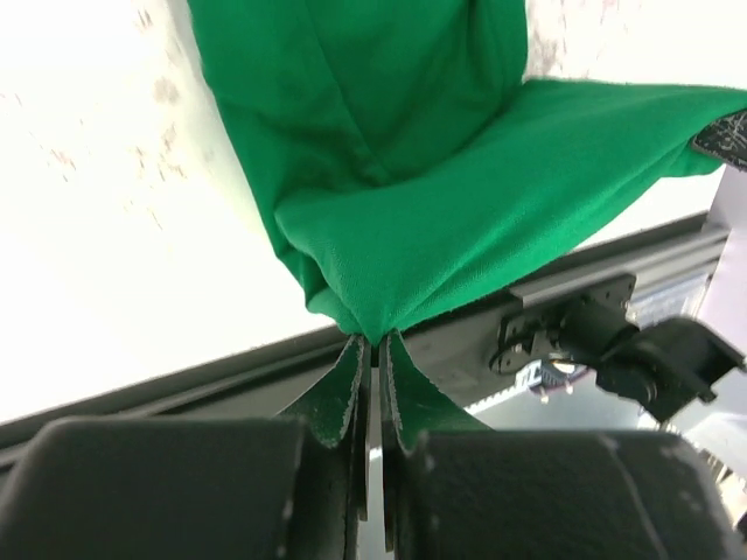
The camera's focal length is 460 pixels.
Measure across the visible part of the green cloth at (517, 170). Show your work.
Real size: about 24.3 cm
Edges: (244, 170), (712, 170)
Size in the image = 712 - 244 = 468 px
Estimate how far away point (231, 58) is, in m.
0.22
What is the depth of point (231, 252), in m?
0.28
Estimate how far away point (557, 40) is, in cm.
33.5
